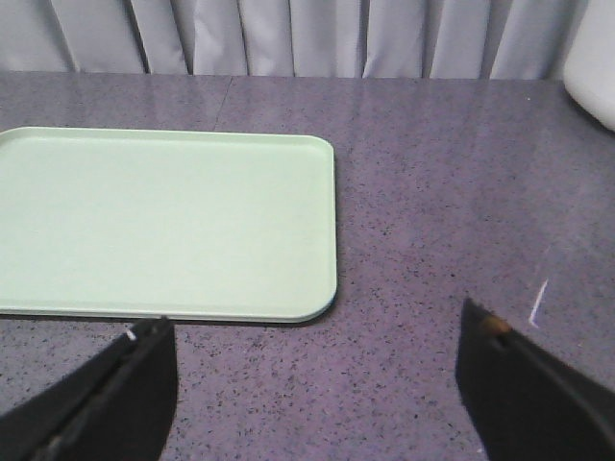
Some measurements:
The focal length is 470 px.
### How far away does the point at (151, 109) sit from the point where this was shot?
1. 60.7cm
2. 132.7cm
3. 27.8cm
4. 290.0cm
1

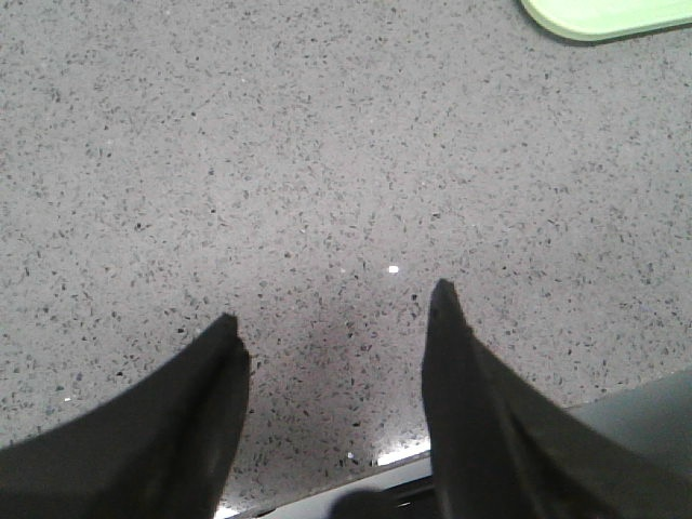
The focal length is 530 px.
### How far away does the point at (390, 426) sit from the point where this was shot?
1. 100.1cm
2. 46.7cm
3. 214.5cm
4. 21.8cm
4

